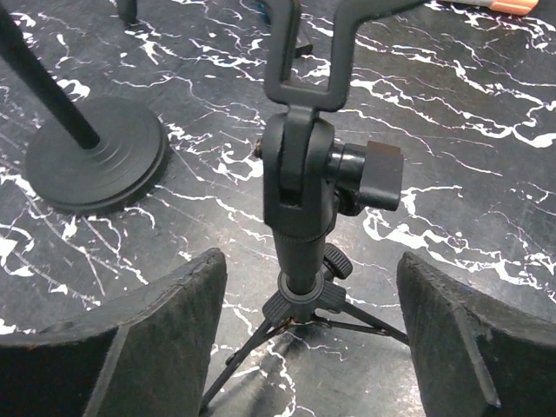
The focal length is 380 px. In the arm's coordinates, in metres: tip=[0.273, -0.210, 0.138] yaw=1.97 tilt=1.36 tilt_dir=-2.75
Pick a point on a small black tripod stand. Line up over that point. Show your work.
Small black tripod stand: pixel (329, 178)
Going straight down, the gripper lands at: (310, 256)
Offset right in the picture ≈ 0.003 m
Offset up in the picture ≈ -0.005 m (measured in the arm's xy plane; from this camera angle, the point appears above the landing spot)
Picture right, in the arm's axes = (cos(yaw), sin(yaw)) = (cos(1.97), sin(1.97)) = (-0.389, 0.921)
Picture up, in the arm's axes = (-sin(yaw), cos(yaw)) = (-0.921, -0.389)
Move = offset right × picture right + offset up × picture up = 0.003 × (-0.389, 0.921) + (-0.005) × (-0.921, -0.389) = (0.003, 0.005) m
New position = tip + move = (0.273, -0.210) + (0.003, 0.005) = (0.276, -0.205) m
Length of the move = √(0.003² + 0.005²) = 0.006 m
Already lined up (within 0.02 m)? 0.006 < 0.02, so yes
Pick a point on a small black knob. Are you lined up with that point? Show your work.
Small black knob: pixel (337, 262)
Going straight down, the gripper lands at: (310, 256)
Offset right in the picture ≈ 0.014 m
Offset up in the picture ≈ 0.013 m
Picture right, in the arm's axes = (cos(yaw), sin(yaw)) = (cos(1.97), sin(1.97)) = (-0.389, 0.921)
Picture up, in the arm's axes = (-sin(yaw), cos(yaw)) = (-0.921, -0.389)
Move = offset right × picture right + offset up × picture up = 0.014 × (-0.389, 0.921) + 0.013 × (-0.921, -0.389) = (-0.017, 0.008) m
New position = tip + move = (0.273, -0.210) + (-0.017, 0.008) = (0.256, -0.202) m
Length of the move = √((-0.017)² + 0.008²) = 0.019 m
Lined up (within 0.02 m)? 0.019 < 0.02, so yes
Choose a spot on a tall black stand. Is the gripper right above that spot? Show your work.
Tall black stand: pixel (99, 148)
Going straight down, the gripper lands at: (310, 256)
Offset right in the picture ≈ -0.170 m
Offset up in the picture ≈ 0.130 m
Picture right, in the arm's axes = (cos(yaw), sin(yaw)) = (cos(1.97), sin(1.97)) = (-0.389, 0.921)
Picture up, in the arm's axes = (-sin(yaw), cos(yaw)) = (-0.921, -0.389)
Move = offset right × picture right + offset up × picture up = -0.170 × (-0.389, 0.921) + 0.130 × (-0.921, -0.389) = (-0.054, -0.207) m
New position = tip + move = (0.273, -0.210) + (-0.054, -0.207) = (0.219, -0.417) m
Length of the move = √((-0.054)² + (-0.207)²) = 0.214 m
Lined up (within 0.02 m)? 0.214 ≥ 0.02, so no
